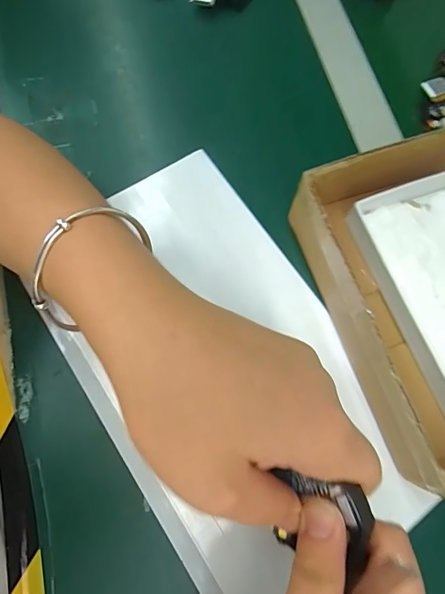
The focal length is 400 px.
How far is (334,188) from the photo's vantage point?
0.279 m

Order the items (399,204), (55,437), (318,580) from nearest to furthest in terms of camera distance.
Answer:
1. (318,580)
2. (399,204)
3. (55,437)

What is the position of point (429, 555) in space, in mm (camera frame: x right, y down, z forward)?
(126, 156, 245)

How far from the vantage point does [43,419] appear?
439 mm

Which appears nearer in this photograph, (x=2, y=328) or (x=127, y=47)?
(x=2, y=328)

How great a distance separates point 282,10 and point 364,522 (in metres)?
0.440

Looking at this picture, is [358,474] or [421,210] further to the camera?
[421,210]

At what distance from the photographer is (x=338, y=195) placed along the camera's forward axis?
29.3cm

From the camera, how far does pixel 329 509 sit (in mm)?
164

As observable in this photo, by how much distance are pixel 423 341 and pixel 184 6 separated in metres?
0.358

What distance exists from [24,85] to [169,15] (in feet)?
0.481

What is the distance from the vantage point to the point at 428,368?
270 millimetres

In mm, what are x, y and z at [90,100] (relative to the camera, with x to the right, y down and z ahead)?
(-110, -164, 325)

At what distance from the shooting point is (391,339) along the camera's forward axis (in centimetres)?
27.9

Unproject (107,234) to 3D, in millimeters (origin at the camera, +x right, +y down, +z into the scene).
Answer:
(-53, -29, 183)

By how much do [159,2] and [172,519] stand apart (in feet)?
1.388

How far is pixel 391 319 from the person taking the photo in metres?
0.280

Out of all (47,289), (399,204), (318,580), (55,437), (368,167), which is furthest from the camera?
(55,437)

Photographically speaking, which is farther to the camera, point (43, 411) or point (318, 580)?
point (43, 411)

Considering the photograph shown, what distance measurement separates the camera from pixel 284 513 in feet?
0.547

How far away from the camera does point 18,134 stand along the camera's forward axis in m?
0.222

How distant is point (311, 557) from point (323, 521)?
0.044 feet

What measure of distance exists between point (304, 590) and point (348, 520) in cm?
3.0
